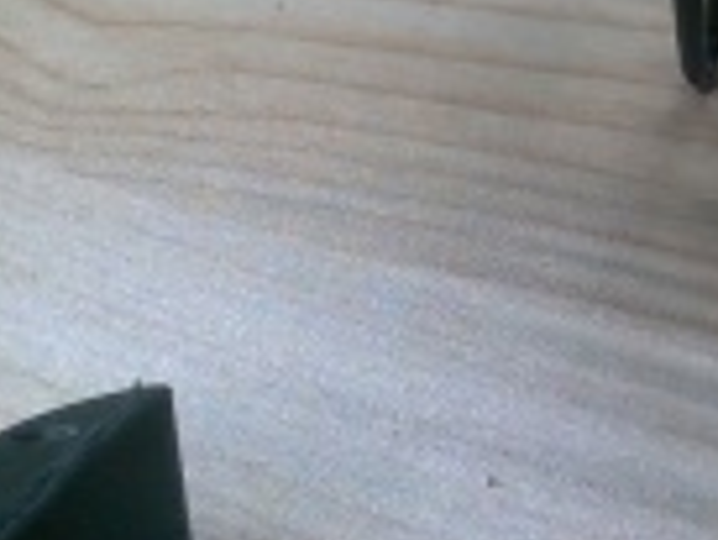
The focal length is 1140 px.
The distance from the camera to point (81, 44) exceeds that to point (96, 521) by 6.2 cm.
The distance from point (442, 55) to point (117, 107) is 3.5 cm.
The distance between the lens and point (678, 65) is 12.0 cm.
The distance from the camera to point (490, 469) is 10.1 cm.
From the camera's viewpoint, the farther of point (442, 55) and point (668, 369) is point (442, 55).
